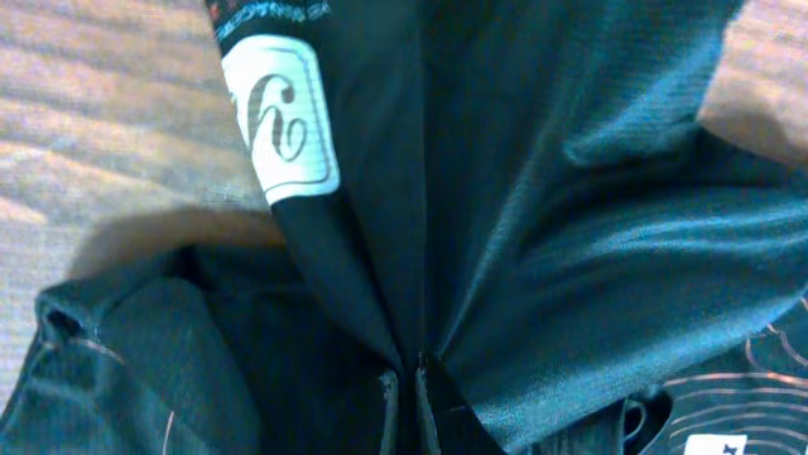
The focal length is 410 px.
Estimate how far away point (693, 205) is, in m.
0.13
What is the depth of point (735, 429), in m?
0.16
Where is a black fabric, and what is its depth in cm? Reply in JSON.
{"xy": [551, 244], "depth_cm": 12.7}
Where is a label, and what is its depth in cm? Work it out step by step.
Location: (270, 67)
Edges: (264, 36), (297, 195)
Apparent span = √((297 - 264)² + (195 - 36)²) = 162 px
Actual span ≈ 4.2 cm
Depth = focal length · actual span / apparent span = 410 · 4.2 / 162 = 10.6 cm
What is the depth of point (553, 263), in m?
0.13
